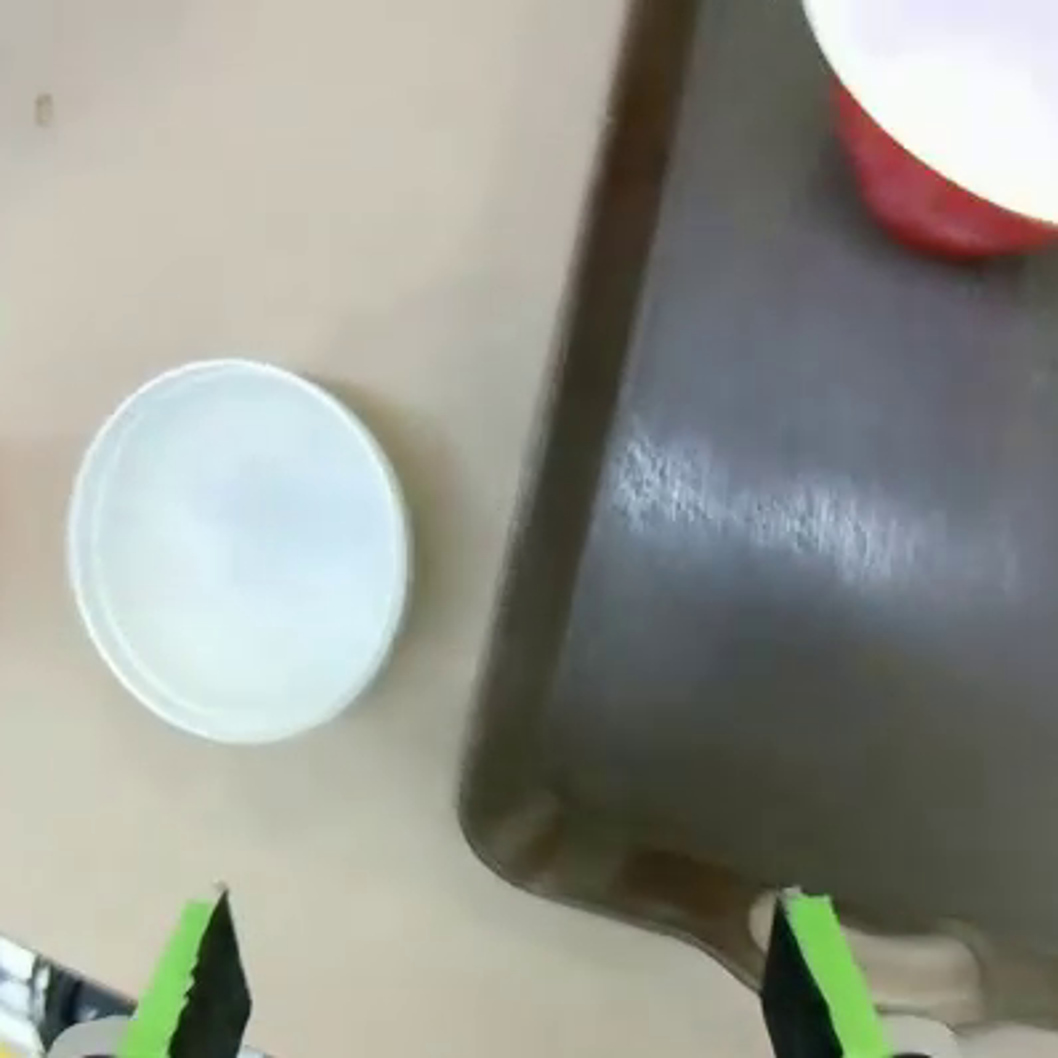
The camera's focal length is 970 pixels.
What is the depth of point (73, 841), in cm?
37.0
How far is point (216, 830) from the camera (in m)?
0.352
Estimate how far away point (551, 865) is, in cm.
30.1
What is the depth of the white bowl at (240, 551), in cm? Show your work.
Real size ≈ 11.6 cm
Edge pixels: (237, 360), (237, 742)
Apparent size = 742 − 360 = 382 px
Depth = focal length × real size ÷ apparent size = 970 × 11.6 ÷ 382 = 29.5 cm
